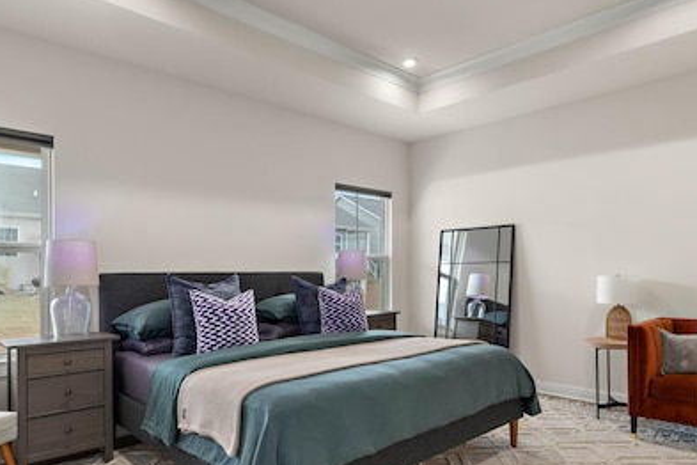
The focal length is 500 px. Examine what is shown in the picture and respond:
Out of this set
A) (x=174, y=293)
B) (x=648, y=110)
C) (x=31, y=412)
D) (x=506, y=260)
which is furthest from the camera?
(x=506, y=260)

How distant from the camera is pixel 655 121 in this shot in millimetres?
4168

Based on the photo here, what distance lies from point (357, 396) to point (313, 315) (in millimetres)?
1721

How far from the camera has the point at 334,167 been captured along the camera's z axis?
533cm

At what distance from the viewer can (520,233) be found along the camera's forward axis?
5016 millimetres

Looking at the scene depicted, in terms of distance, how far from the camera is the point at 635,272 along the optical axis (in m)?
4.20

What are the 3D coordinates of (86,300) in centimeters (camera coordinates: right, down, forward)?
(-173, 47, 339)

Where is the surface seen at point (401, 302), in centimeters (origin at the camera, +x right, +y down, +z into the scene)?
(65, 86, 595)

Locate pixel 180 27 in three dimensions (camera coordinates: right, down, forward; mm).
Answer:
(-1066, -1293, 3381)

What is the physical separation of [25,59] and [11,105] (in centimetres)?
33

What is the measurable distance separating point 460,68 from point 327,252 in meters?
2.18

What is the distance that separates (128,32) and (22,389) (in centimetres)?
229

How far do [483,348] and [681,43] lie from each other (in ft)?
8.35

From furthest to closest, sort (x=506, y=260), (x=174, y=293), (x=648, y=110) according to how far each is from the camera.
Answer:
(x=506, y=260) → (x=648, y=110) → (x=174, y=293)

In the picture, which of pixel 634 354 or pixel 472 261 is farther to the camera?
pixel 472 261

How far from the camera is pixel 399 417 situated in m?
2.43

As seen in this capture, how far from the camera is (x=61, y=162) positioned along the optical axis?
3.61 metres

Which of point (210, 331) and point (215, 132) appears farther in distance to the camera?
point (215, 132)

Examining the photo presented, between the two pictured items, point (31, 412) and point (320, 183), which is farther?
point (320, 183)

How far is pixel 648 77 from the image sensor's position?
410 cm

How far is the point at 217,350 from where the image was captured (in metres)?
3.19

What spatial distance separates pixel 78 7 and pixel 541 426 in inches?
165

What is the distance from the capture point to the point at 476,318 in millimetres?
5181
